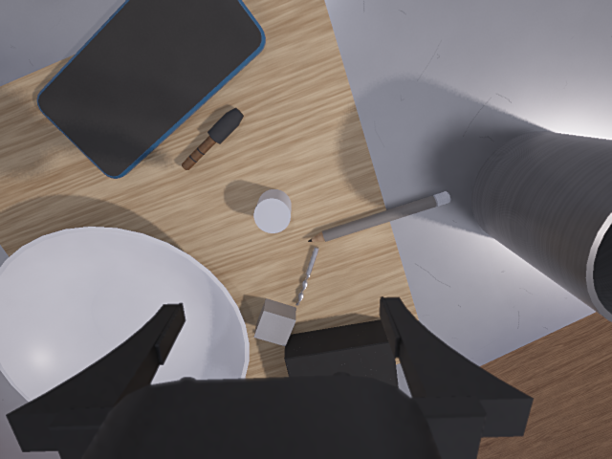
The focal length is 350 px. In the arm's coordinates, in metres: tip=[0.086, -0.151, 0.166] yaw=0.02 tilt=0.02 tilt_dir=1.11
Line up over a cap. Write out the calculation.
Cap: pixel (273, 211)
Where the gripper would land: (288, 222)
Offset right in the image ≈ -0.011 m
Offset up in the image ≈ 0.008 m
Image right, in the arm's axes = (cos(yaw), sin(yaw)) = (cos(0.02), sin(0.02)) = (1.000, 0.020)
Image up, in the arm's axes = (-sin(yaw), cos(yaw)) = (-0.020, 1.000)
Move = offset right · image right + offset up · image up = -0.011 · (1.000, 0.020) + 0.008 · (-0.020, 1.000) = (-0.011, 0.008) m
Goal = tip + move = (0.086, -0.151) + (-0.011, 0.008) = (0.075, -0.143) m
Length of the move = √((-0.011)² + 0.008²) = 0.014 m
Lined up before the move (within 0.02 m)? 0.014 < 0.02, so yes
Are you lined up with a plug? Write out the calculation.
Plug: pixel (215, 136)
Where the gripper would land: (288, 222)
Offset right in the image ≈ -0.046 m
Offset up in the image ≈ 0.056 m
Image right, in the arm's axes = (cos(yaw), sin(yaw)) = (cos(0.02), sin(0.02)) = (1.000, 0.020)
Image up, in the arm's axes = (-sin(yaw), cos(yaw)) = (-0.020, 1.000)
Move = offset right · image right + offset up · image up = -0.046 · (1.000, 0.020) + 0.056 · (-0.020, 1.000) = (-0.047, 0.055) m
Goal = tip + move = (0.086, -0.151) + (-0.047, 0.055) = (0.039, -0.096) m
Length of the move = √((-0.047)² + 0.055²) = 0.072 m
Lined up (within 0.02 m)? 0.072 ≥ 0.02, so no
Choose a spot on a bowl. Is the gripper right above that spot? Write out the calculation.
Bowl: pixel (106, 302)
Where the gripper would land: (288, 222)
Offset right in the image ≈ -0.149 m
Offset up in the image ≈ -0.070 m
Image right, in the arm's axes = (cos(yaw), sin(yaw)) = (cos(0.02), sin(0.02)) = (1.000, 0.020)
Image up, in the arm's axes = (-sin(yaw), cos(yaw)) = (-0.020, 1.000)
Move = offset right · image right + offset up · image up = -0.149 · (1.000, 0.020) + (-0.070) · (-0.020, 1.000) = (-0.148, -0.073) m
Goal = tip + move = (0.086, -0.151) + (-0.148, -0.073) = (-0.062, -0.224) m
Length of the move = √((-0.148)² + (-0.073)²) = 0.165 m
Lined up (within 0.02 m)? 0.165 ≥ 0.02, so no
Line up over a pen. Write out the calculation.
Pen: pixel (382, 217)
Where the gripper would land: (288, 222)
Offset right in the image ≈ 0.067 m
Offset up in the image ≈ -0.005 m
Image right, in the arm's axes = (cos(yaw), sin(yaw)) = (cos(0.02), sin(0.02)) = (1.000, 0.020)
Image up, in the arm's axes = (-sin(yaw), cos(yaw)) = (-0.020, 1.000)
Move = offset right · image right + offset up · image up = 0.067 · (1.000, 0.020) + (-0.005) · (-0.020, 1.000) = (0.067, -0.004) m
Goal = tip + move = (0.086, -0.151) + (0.067, -0.004) = (0.153, -0.155) m
Length of the move = √(0.067² + (-0.004)²) = 0.067 m
Lined up before the move (within 0.02 m)? 0.067 ≥ 0.02, so no
